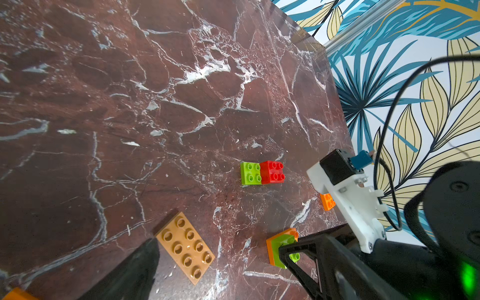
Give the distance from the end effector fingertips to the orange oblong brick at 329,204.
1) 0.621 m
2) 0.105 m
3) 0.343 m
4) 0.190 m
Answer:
3
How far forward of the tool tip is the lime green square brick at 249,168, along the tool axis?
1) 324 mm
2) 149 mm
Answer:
2
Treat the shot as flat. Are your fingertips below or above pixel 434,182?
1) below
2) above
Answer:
1
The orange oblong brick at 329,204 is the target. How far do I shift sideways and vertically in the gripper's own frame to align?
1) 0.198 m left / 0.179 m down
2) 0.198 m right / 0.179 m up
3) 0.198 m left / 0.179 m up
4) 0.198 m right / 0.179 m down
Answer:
4
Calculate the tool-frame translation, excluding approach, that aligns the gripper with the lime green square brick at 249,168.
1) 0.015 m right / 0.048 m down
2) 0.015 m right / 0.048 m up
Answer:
1
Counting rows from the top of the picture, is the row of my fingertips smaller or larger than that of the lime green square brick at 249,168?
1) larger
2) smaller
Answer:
1
